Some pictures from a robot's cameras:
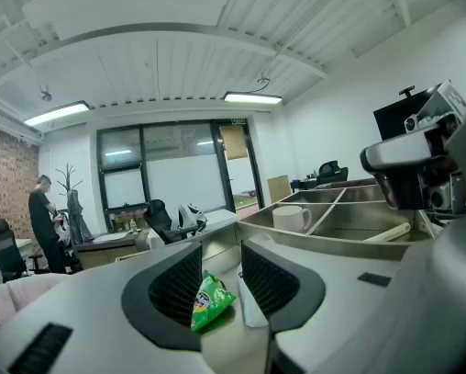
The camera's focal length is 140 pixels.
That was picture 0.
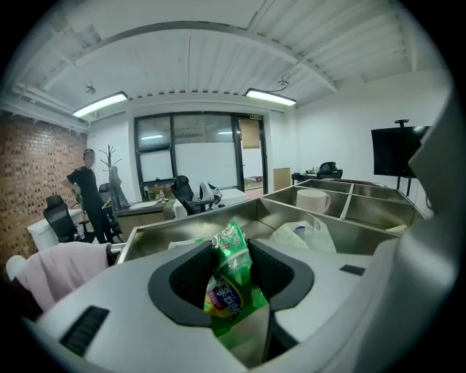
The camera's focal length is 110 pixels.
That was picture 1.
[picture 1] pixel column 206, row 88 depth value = 6.8 feet
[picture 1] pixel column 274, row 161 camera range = 11.2 feet
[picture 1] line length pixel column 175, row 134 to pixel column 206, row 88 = 4.5 feet
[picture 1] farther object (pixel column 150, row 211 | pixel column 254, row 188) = Pixel column 254, row 188
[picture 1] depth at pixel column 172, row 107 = 7.3 feet
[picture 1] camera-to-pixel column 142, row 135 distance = 7.2 feet
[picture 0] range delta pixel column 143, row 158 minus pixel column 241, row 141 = -3.7 feet
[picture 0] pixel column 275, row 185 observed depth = 12.4 feet
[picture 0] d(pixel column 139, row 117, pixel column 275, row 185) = 12.3 feet
